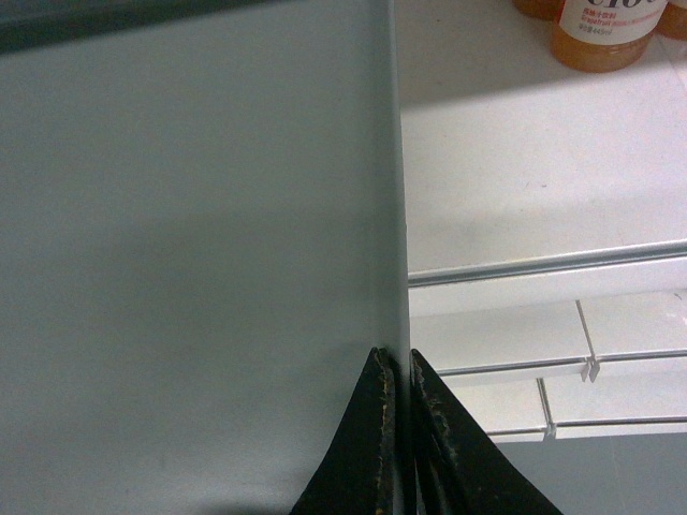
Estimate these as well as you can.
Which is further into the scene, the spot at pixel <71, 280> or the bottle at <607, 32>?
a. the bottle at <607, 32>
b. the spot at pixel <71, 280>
a
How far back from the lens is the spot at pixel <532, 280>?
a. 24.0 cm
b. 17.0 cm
a
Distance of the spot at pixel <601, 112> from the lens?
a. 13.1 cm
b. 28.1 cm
b
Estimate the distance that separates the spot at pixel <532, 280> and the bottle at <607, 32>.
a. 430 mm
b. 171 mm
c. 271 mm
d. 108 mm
b
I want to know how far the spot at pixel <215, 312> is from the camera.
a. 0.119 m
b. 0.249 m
a
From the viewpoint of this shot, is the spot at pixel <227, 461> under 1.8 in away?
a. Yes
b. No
b
